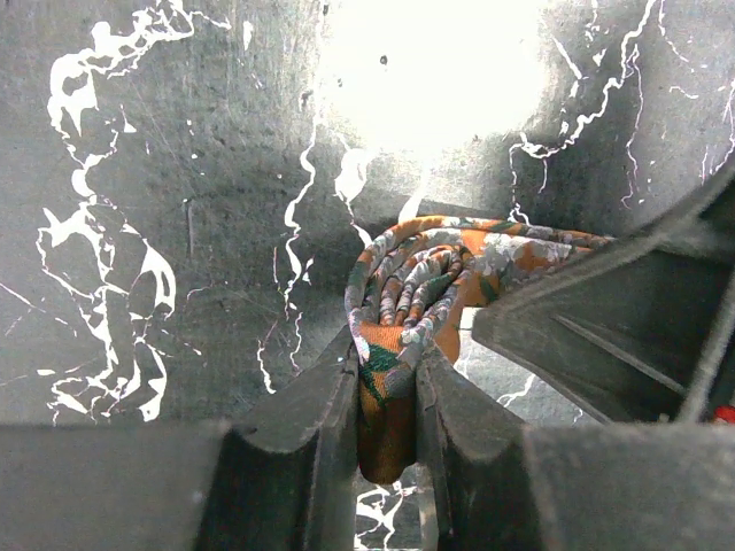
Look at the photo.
farther from viewpoint pixel (602,276) vs pixel (131,382) = Pixel (131,382)
pixel (443,196) range from camera = 204 mm
pixel (534,451) ↔ pixel (602,276) distance = 125 mm
camera range to pixel (493,307) = 174 mm
pixel (493,307) distance from pixel (443,196) = 54 mm
nearer to lens (pixel (618,78) / pixel (711,187)) = Pixel (711,187)
camera range to pixel (534,451) = 32 mm
distance from pixel (618,78) to pixel (131,382) = 240 mm
